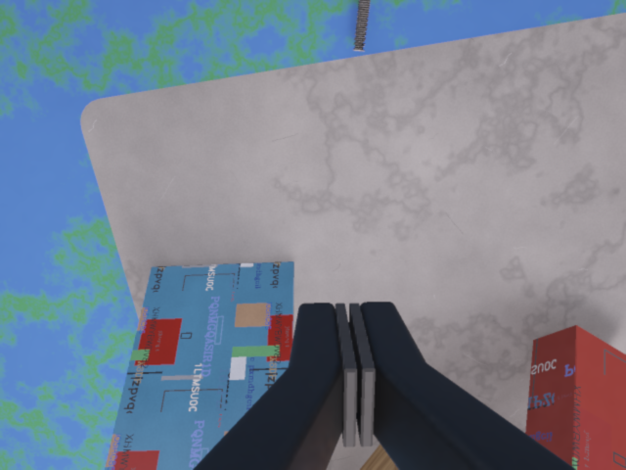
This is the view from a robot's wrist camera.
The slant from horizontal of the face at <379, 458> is 90°.
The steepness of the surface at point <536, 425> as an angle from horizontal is 90°.
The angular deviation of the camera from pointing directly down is 19°.
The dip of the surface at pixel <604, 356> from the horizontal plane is 52°.
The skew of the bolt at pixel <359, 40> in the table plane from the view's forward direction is 3°.
